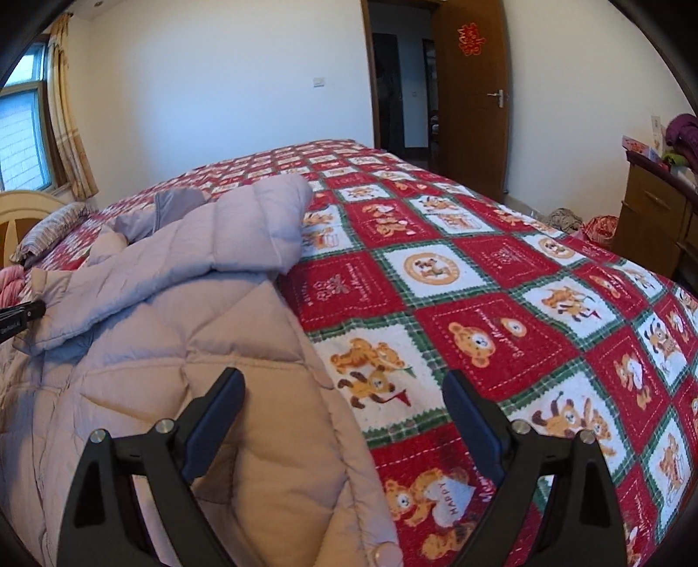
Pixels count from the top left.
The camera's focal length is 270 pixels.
1. From the camera's viewpoint, is point column 351, row 445 closer in than point column 443, row 173? True or false?
True.
2. Point column 351, row 445 is how far from point column 495, row 98 (metres)? Use a full sentence.
Point column 351, row 445 lies at a distance from point column 495, row 98 of about 2.373 m.
3. distance camera point column 519, row 321
I need it in metres. Use a full sentence.
The camera sees point column 519, row 321 at a depth of 0.177 m.
4. Between point column 467, row 389 and point column 443, row 173, what's the distance (metres)? Use a full sentence.
From point column 467, row 389 to point column 443, row 173 it is 2.947 m.
5. camera to point column 439, row 244 distance pls
I need it in metres. Use a full sentence.
The depth at point column 439, row 244 is 0.280 m.
6. Say whether point column 461, row 146 is located less than 1 m from the camera that shot this. True or false?
False.
7. I need to know: is point column 495, row 98 over 0.8 m from the camera? True or false?
True.
8. Could you estimate how far point column 467, row 389 is from the camera (metres)? Use a full sentence.
From where the picture was taken, point column 467, row 389 is about 0.089 m away.
